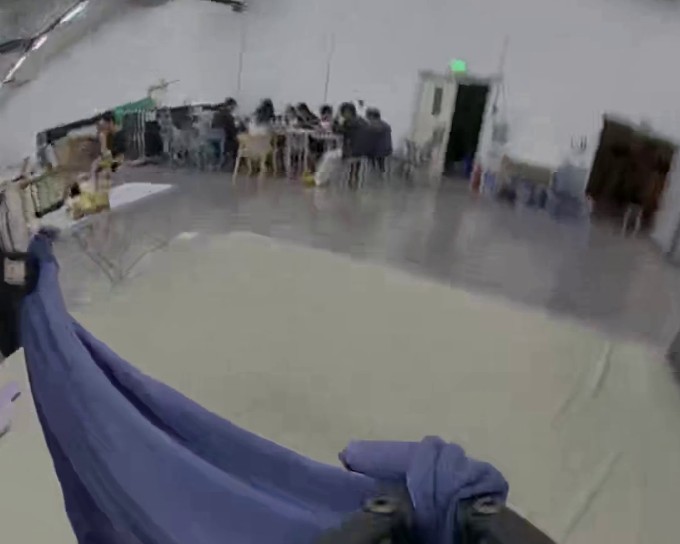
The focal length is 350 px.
| how much farther the point at (569, 241) is than the point at (475, 267) (cm) | 120 |
| distance from camera to the point at (234, 345) (cm) | 90 |
| Euclidean the point at (378, 303)–the point at (576, 123) (cm) | 637 |
| the point at (614, 297)–the point at (475, 267) distance (cm) | 143 |
| range to the point at (378, 303) (cm) | 114 |
